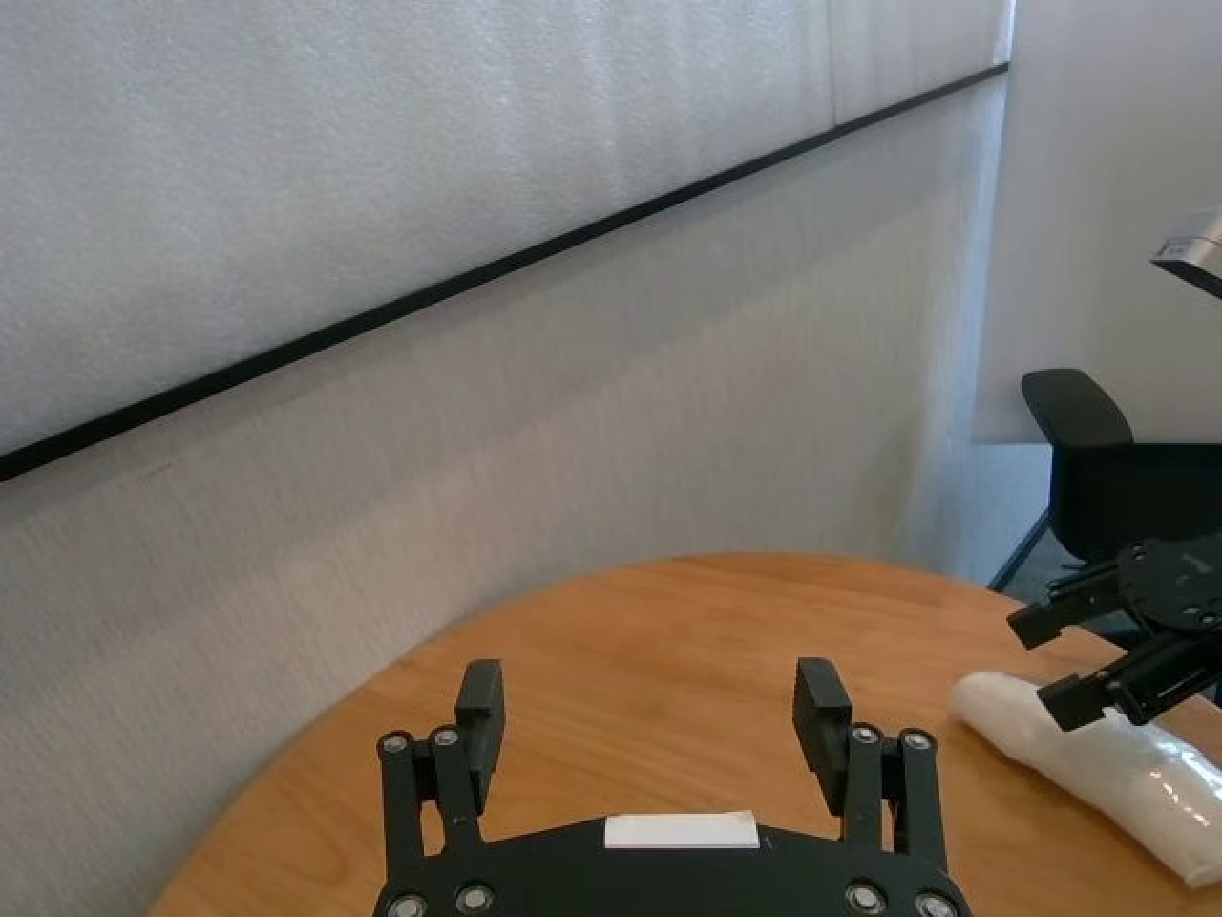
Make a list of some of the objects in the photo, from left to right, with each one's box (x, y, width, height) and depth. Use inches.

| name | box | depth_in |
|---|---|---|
| white plastic-wrapped roll | [951, 672, 271, 216] | 12.6 |
| black office chair | [1022, 369, 200, 195] | 39.2 |

